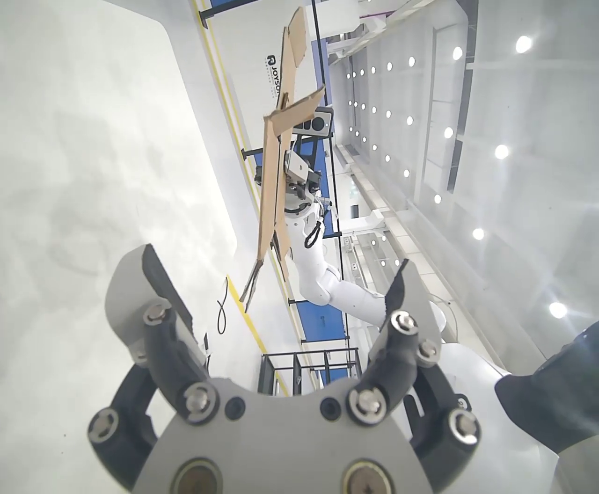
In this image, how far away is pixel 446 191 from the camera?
15.090ft

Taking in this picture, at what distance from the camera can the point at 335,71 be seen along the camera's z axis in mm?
5753

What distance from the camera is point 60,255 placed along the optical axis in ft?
0.741

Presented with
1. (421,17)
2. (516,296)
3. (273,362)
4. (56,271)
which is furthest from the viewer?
(421,17)

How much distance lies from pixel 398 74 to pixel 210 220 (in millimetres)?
6543

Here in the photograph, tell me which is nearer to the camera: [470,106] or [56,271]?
[56,271]

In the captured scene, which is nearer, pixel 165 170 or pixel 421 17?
pixel 165 170

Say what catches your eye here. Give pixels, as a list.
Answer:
- carton (271, 186)

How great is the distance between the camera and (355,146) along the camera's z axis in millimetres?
6737

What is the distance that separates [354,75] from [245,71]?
4.837 meters

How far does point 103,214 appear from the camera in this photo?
0.934 feet

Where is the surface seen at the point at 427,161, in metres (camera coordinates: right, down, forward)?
(3.142, -1.995, 4.833)

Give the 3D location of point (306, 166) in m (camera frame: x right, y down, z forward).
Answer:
(0.023, -0.098, 0.259)

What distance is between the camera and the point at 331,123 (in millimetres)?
306

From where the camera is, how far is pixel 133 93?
35.6cm

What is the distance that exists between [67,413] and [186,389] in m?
0.273

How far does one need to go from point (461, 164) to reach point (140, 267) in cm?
534.0

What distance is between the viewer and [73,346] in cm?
22.5
